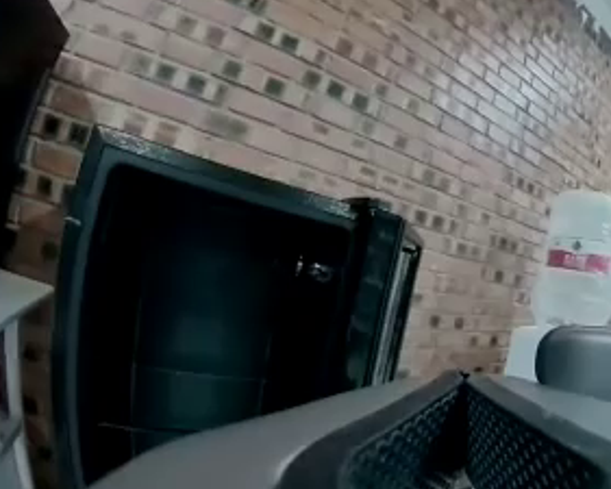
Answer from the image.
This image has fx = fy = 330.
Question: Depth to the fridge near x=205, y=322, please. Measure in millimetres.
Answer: 684 mm

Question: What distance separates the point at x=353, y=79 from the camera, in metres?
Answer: 0.772 m

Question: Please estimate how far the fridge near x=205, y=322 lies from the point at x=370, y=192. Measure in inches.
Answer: 18.7 in

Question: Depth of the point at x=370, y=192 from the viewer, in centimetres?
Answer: 82.3 cm

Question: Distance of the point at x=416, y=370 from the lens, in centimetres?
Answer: 91.7 cm

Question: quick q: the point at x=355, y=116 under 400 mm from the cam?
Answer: no

